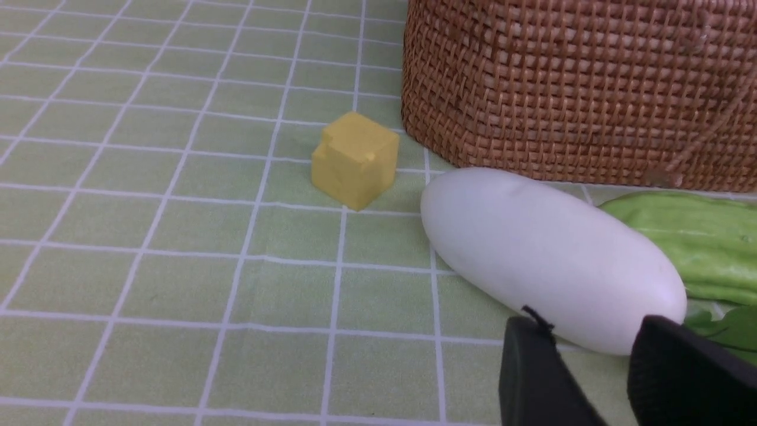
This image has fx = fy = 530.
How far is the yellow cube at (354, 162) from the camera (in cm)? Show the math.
True size: about 4.6 cm
Edge pixels: (336, 199), (374, 122)
Apparent size = sqrt((374 - 336)^2 + (199 - 122)^2) = 86 px
Distance = focal length * true size / apparent size = 530 * 4.6 / 86 = 28.3 cm
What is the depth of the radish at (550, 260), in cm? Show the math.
True size: about 5.1 cm
Edge pixels: (525, 305), (584, 201)
Apparent size = sqrt((584 - 525)^2 + (305 - 201)^2) = 120 px
Distance = focal length * true size / apparent size = 530 * 5.1 / 120 = 22.5 cm
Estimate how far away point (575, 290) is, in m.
0.208
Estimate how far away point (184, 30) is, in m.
0.410
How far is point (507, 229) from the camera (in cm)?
22.1
